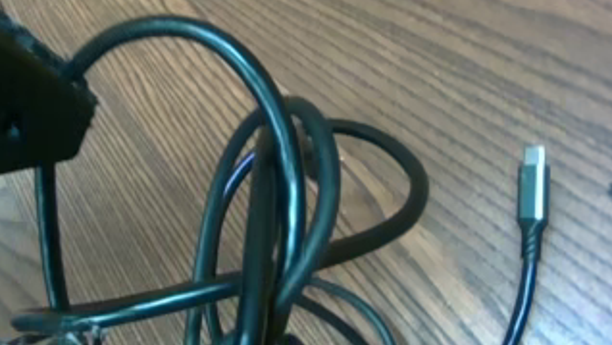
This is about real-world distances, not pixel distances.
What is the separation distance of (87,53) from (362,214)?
0.181m

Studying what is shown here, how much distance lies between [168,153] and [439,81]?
0.469 feet

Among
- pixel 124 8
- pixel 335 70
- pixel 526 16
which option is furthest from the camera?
pixel 124 8

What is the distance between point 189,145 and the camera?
33.3 centimetres

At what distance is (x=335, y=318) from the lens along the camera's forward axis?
0.907 feet

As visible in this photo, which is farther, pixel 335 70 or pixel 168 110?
pixel 168 110

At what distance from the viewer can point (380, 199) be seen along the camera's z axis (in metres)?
0.290

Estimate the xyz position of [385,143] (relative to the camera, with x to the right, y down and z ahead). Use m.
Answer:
(0.034, -0.013, 0.290)

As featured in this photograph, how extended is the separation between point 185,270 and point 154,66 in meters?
0.128

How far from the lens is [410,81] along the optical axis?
30.6cm

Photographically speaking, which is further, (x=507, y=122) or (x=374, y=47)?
(x=374, y=47)

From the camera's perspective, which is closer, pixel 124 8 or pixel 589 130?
pixel 589 130

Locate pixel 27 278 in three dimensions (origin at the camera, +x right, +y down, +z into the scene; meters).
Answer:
(-0.156, 0.060, 0.335)

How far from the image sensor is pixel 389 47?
0.316 metres

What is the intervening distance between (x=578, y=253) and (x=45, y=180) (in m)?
0.203

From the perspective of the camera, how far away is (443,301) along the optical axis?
0.267 meters

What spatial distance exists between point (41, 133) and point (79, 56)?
1.9 cm

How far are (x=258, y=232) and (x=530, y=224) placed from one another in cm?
18.0

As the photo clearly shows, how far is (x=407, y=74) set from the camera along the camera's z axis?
0.308 meters

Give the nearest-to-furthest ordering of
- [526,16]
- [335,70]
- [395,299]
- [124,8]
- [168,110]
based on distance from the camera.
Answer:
1. [395,299]
2. [526,16]
3. [335,70]
4. [168,110]
5. [124,8]

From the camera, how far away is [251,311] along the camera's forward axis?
10.5 centimetres

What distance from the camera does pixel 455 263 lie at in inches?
10.67

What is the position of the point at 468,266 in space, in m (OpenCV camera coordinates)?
(0.063, 0.037, 0.269)
